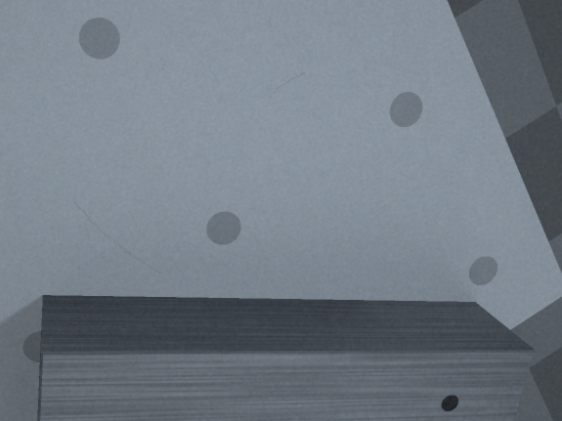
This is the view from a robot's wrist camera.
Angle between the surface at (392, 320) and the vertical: 0°
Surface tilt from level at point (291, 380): 0°
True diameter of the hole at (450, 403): 0.5 cm
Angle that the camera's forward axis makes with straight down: 25°
